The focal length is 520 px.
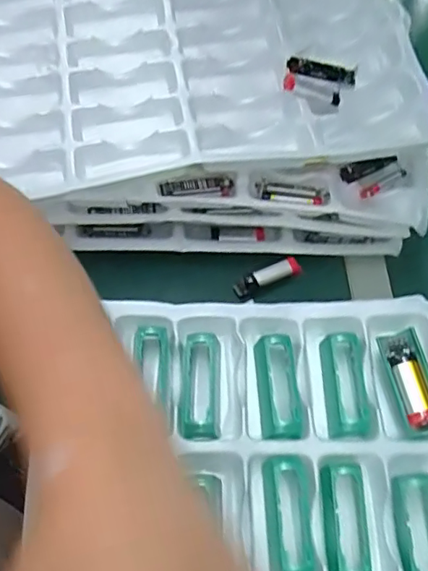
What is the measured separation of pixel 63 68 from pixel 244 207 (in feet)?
0.741

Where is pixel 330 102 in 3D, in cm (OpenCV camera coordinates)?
(10.9, -16.8, 55.4)

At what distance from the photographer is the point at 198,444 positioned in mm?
356

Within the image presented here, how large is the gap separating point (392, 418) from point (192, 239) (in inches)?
10.56

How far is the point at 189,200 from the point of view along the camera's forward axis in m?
0.521

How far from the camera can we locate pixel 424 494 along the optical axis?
0.344 m

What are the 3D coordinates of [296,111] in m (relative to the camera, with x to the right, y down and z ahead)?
(0.076, -0.158, 0.545)

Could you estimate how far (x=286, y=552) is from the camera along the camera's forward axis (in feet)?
1.030

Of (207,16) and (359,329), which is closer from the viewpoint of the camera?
(359,329)

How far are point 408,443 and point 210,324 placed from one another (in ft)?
0.560

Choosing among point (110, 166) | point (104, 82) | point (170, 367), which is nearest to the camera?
point (170, 367)

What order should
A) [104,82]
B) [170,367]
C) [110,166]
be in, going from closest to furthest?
[170,367] → [110,166] → [104,82]

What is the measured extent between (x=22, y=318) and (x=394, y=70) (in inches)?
18.99

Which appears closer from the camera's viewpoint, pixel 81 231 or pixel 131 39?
pixel 81 231

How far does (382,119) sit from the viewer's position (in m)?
0.545

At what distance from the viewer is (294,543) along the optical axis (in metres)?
0.322

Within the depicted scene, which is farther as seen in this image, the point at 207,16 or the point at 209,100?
the point at 207,16

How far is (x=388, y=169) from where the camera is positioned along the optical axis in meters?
0.567

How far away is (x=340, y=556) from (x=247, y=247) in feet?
1.055

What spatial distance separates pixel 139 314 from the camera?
41.2cm

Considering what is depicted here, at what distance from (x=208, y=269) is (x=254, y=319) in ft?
0.465

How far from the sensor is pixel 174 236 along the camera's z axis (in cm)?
55.2

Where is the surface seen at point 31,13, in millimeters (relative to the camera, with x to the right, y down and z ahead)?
(-202, -288, 623)
